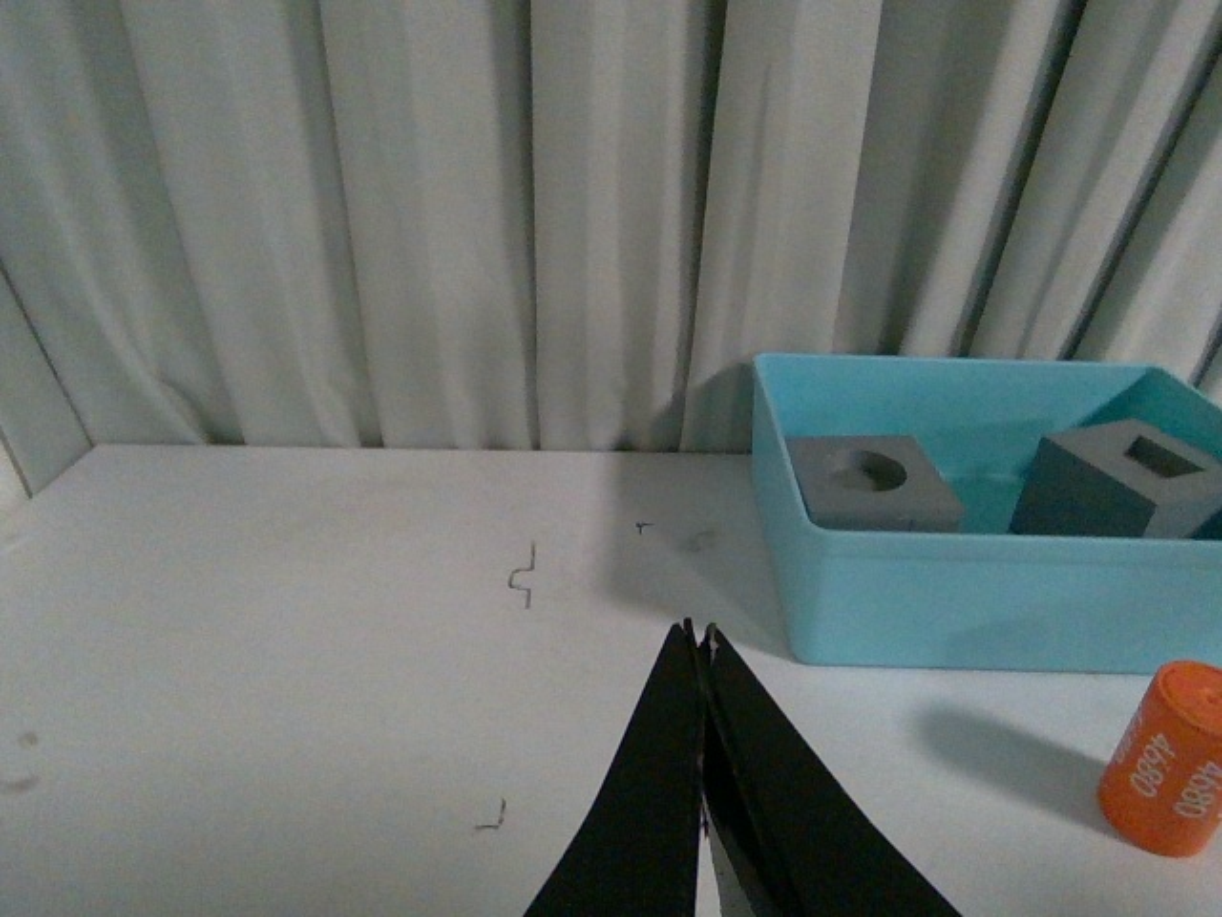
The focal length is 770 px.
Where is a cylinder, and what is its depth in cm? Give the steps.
Position in the image: (1159, 788)
Edge pixels: (1159, 669), (1159, 853)
Span in pixels = 853 − 669 = 184 px
Physical span ≈ 8.7 cm
Distance from the camera = focal length × physical span / span in pixels = 770 × 8.7 / 184 = 36.4 cm
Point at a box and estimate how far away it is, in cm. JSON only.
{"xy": [1066, 621], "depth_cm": 42.0}
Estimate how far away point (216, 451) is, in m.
0.649
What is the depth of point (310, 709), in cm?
42.2
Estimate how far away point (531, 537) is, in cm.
55.4
